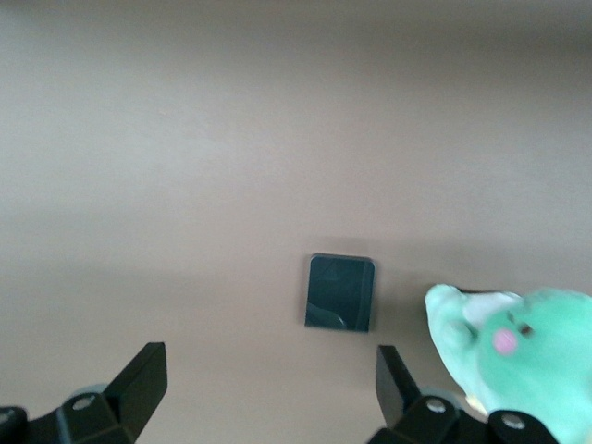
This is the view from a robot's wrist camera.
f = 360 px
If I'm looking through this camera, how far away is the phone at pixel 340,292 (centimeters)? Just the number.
40.3
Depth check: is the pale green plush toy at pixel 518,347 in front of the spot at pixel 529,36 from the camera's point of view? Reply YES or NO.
YES.
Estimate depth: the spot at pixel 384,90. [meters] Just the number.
0.384
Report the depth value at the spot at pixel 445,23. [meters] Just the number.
0.374
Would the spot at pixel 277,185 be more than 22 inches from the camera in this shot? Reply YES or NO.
NO.
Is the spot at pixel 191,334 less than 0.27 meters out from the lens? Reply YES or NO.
NO.
